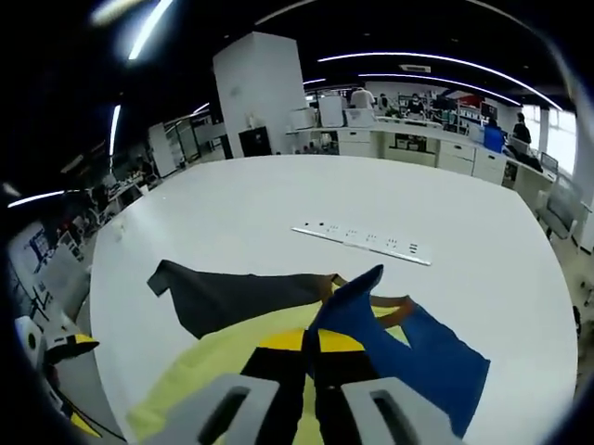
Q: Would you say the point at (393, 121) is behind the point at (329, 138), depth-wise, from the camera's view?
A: Yes.
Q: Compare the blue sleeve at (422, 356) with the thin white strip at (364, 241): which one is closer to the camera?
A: The blue sleeve.
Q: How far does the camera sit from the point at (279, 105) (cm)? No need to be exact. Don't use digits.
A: Two hundred forty-four centimetres.
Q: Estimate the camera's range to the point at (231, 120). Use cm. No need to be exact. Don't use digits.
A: Two hundred fifty-three centimetres.
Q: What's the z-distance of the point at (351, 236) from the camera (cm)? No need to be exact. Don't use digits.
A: Thirty-nine centimetres.
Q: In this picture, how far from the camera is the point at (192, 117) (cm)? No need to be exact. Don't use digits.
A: Four hundred seventy-five centimetres.
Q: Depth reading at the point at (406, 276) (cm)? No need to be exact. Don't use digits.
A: Twenty-nine centimetres.
